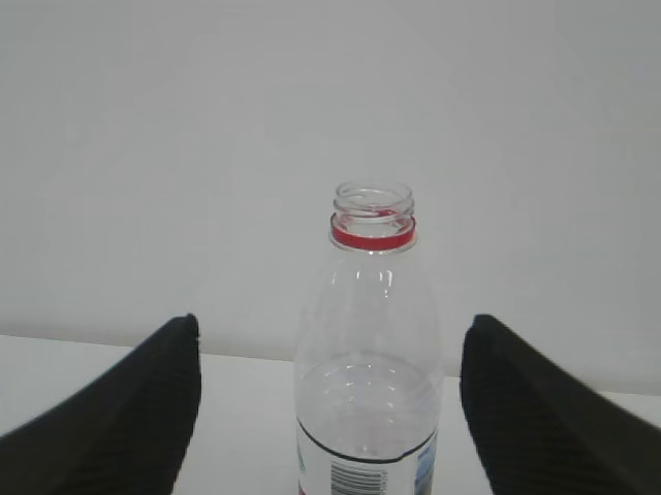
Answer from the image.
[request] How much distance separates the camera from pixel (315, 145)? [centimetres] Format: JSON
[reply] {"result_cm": 38.5}
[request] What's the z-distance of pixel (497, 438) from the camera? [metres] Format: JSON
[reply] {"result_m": 0.098}
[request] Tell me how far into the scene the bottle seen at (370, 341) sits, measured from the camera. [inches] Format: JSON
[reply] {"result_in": 7.5}
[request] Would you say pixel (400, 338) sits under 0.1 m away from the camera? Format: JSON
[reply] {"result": false}
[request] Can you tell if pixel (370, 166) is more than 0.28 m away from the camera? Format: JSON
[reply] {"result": true}
